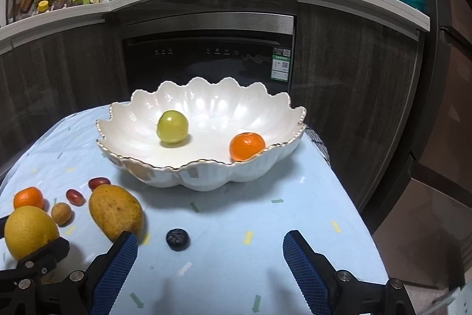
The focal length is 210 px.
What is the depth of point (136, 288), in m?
0.14
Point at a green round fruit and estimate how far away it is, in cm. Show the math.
Pixel: (172, 128)
Edges: (156, 126), (188, 127)
Span in the image = √((188 - 156)² + (127 - 126)²) = 32 px
True span ≈ 4.4 cm
Depth = focal length · true span / span in the image = 210 · 4.4 / 32 = 28.9 cm
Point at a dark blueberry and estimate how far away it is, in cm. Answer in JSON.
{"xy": [177, 238], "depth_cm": 17.4}
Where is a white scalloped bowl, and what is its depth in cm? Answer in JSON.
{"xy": [222, 110], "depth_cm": 36.5}
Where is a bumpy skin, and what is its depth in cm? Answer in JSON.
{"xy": [116, 211], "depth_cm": 17.4}
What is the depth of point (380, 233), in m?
0.41
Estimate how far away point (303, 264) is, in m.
0.08
